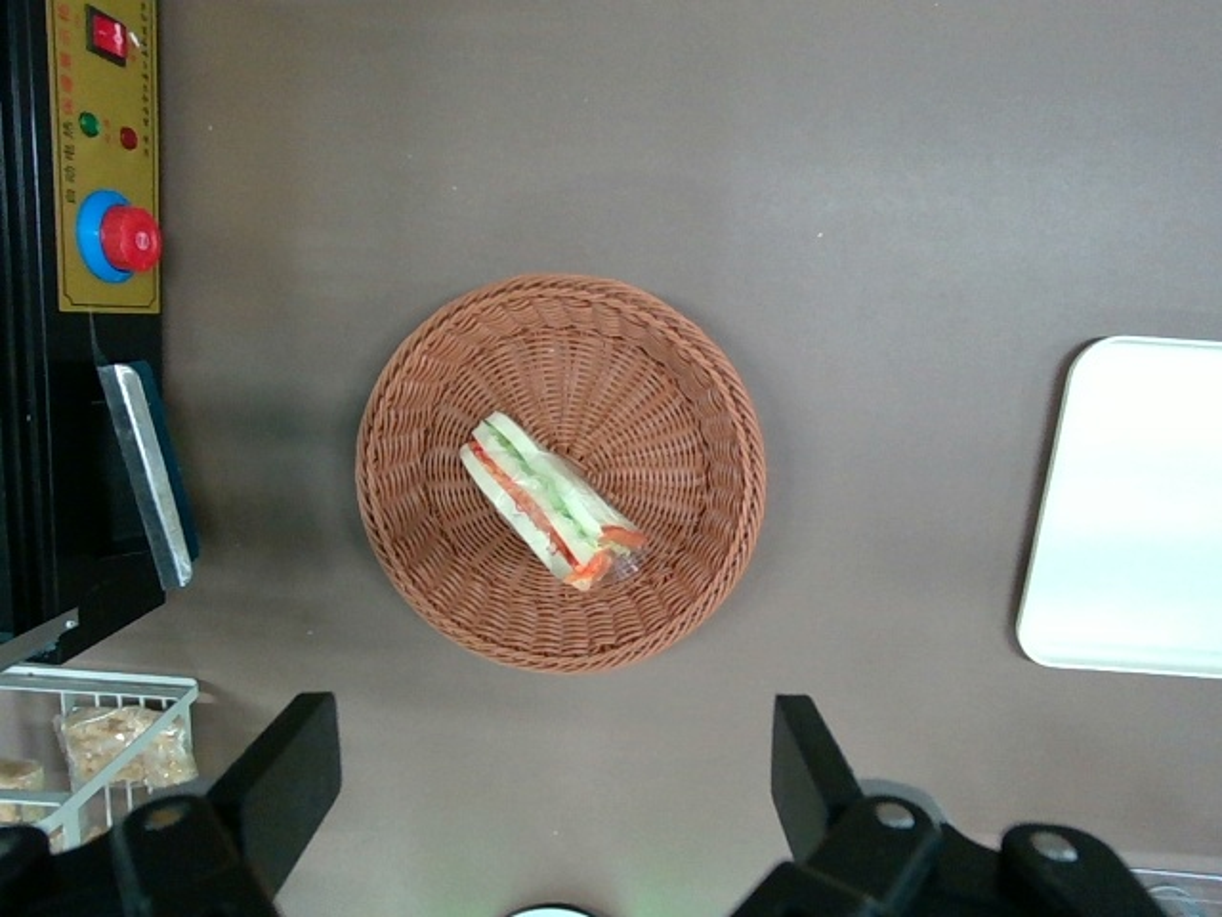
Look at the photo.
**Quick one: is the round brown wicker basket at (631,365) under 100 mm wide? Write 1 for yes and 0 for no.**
0

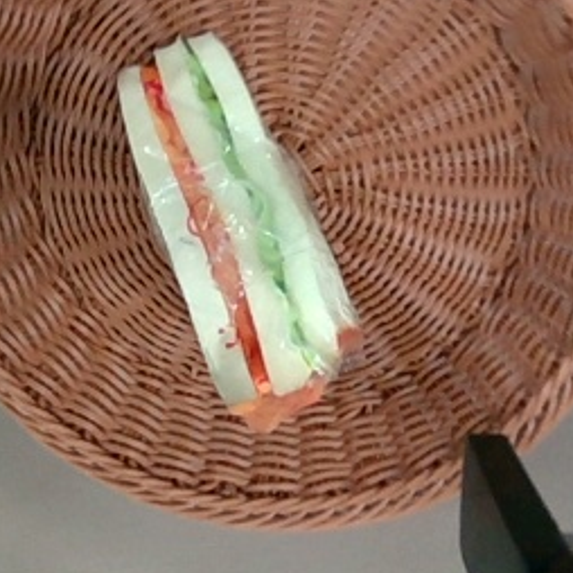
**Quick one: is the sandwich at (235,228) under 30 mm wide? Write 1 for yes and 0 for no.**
0

